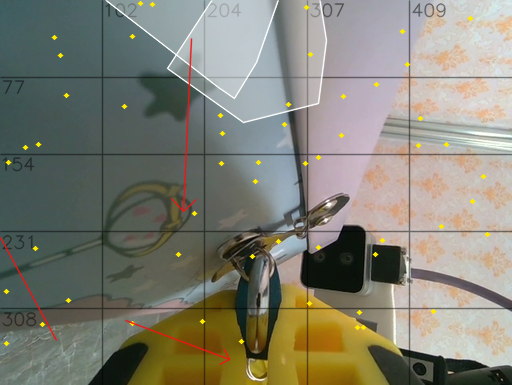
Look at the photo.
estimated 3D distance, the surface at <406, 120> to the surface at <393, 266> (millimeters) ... 632
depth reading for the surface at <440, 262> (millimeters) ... 637
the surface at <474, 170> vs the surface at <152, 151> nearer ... surface at <152, 151>
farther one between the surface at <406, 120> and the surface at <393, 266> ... surface at <406, 120>
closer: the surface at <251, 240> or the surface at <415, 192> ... surface at <251, 240>
